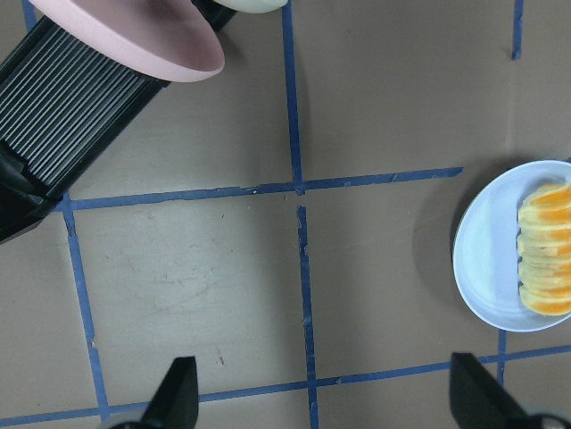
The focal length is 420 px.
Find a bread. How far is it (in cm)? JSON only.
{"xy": [544, 214], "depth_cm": 45.4}
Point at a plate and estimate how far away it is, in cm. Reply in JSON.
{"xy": [484, 254], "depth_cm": 48.9}
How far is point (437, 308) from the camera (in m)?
0.508
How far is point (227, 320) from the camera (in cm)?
47.9
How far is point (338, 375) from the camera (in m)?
0.513
